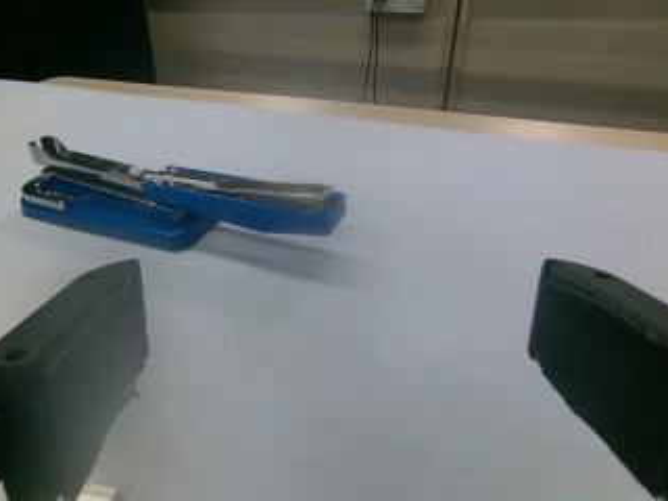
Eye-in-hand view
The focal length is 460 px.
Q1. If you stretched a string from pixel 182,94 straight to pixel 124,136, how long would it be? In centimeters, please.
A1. roughly 18.3cm

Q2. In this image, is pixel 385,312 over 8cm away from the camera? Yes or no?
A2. yes

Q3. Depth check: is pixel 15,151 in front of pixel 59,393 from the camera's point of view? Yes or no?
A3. no

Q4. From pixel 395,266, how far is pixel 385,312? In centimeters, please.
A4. roughly 3.4cm

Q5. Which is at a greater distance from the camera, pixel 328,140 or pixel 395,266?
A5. pixel 328,140

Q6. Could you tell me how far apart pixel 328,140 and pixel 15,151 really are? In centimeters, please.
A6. roughly 26.4cm

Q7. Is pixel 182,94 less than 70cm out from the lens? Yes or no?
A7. yes

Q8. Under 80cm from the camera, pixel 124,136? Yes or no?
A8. yes

